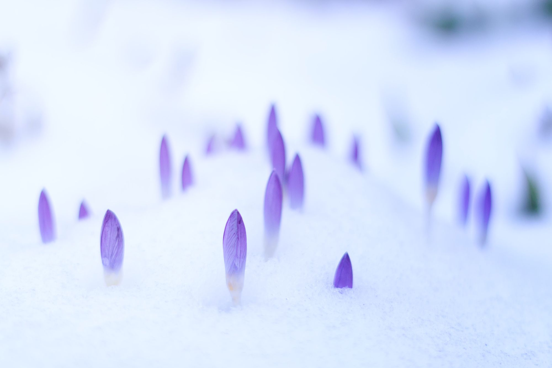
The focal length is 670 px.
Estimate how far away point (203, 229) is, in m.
0.347
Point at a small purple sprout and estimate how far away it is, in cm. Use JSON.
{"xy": [234, 254], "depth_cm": 29.9}
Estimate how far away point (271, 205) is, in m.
0.323
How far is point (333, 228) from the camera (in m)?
0.361
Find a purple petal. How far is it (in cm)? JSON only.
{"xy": [433, 164], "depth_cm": 38.0}
